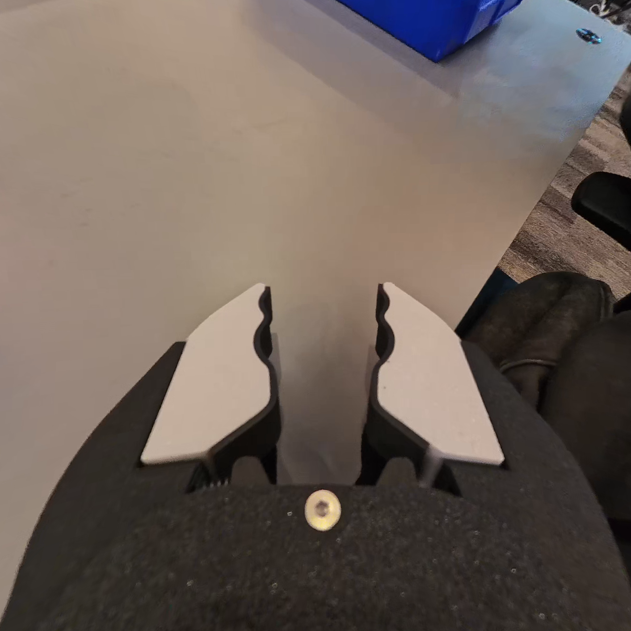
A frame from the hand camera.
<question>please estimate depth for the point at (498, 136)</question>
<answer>It's 25.9 cm away.</answer>
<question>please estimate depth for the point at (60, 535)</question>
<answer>It's 5.2 cm away.</answer>
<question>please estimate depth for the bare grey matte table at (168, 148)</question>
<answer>It's 20.6 cm away.</answer>
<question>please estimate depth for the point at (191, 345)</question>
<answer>It's 9.2 cm away.</answer>
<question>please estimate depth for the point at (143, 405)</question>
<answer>It's 7.4 cm away.</answer>
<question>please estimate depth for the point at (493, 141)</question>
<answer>It's 25.6 cm away.</answer>
